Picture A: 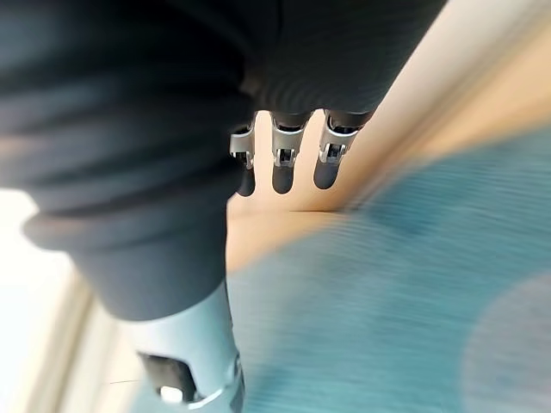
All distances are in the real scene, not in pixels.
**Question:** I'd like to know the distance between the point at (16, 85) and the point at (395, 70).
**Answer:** About 0.081 meters

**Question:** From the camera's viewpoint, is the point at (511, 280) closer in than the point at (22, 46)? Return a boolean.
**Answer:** False

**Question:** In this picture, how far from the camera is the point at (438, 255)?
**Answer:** About 0.168 meters

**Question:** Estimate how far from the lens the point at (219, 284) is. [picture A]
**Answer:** About 0.077 meters

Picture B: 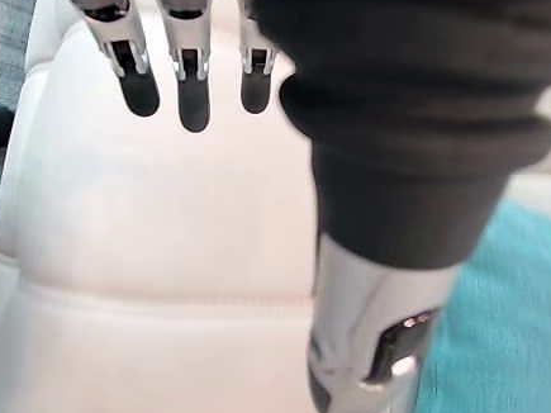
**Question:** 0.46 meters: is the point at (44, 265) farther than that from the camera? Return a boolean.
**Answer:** False

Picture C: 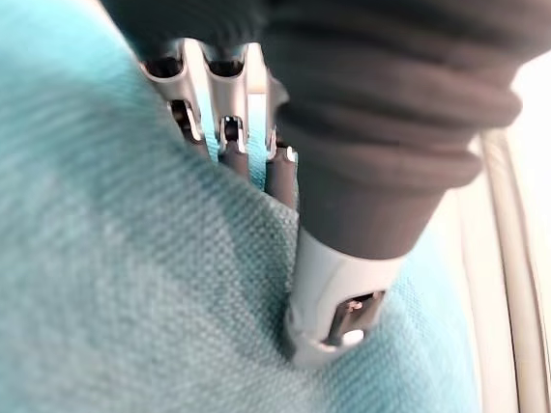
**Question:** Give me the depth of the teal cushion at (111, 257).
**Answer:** About 0.082 meters

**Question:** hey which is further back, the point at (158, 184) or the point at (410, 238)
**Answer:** The point at (158, 184)

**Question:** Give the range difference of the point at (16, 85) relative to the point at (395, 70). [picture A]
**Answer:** About -0.030 meters

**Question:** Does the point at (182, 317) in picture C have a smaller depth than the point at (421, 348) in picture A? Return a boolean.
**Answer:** True

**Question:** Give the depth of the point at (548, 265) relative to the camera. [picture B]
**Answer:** About 0.315 meters

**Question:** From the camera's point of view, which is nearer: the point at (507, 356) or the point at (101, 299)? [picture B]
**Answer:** The point at (101, 299)

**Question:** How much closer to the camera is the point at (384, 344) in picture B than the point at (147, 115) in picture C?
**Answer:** 0.026 meters

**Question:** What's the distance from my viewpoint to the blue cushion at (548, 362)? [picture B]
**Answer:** About 0.308 meters

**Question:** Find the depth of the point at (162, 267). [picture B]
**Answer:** About 0.228 meters

